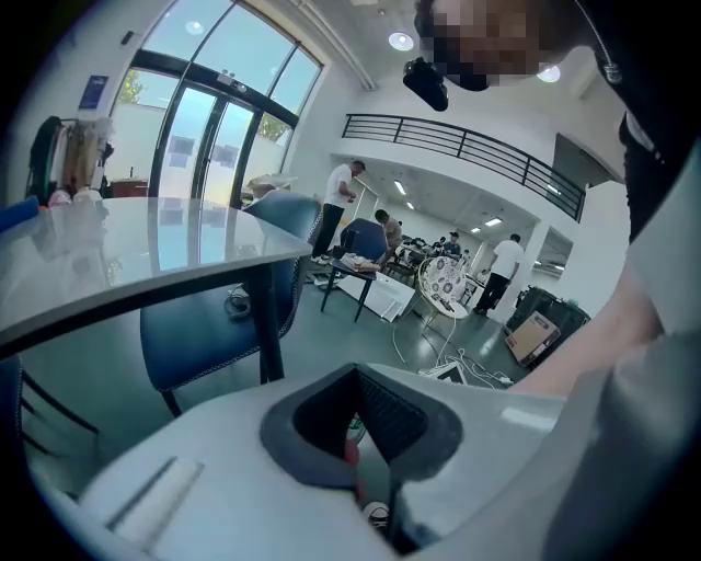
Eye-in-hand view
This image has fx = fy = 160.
<question>Estimate the distance from the camera to the point at <221, 192>. Tell me briefly.</question>
<answer>Roughly 236 cm.</answer>
<question>the depth at the point at <236, 179>? Tell me briefly.</question>
<answer>243 cm from the camera.</answer>
<question>I need to know which of the point at <461, 222> and the point at <390, 155> is farther from the camera. Tell me briefly.</question>
<answer>The point at <461, 222> is the more distant one.</answer>
